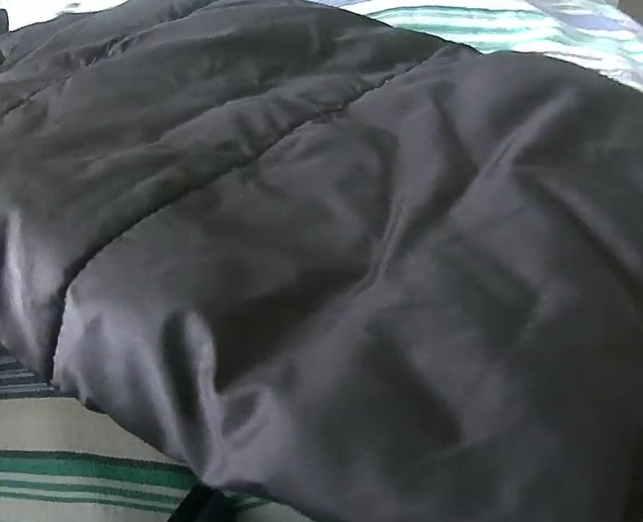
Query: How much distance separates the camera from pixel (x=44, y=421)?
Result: About 10.1 cm
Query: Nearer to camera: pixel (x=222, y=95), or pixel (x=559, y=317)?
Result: Pixel (x=559, y=317)
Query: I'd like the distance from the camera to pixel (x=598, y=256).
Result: About 8.2 cm
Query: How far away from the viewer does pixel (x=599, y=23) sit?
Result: About 29.8 cm
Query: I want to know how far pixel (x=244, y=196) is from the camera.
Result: About 10.1 cm
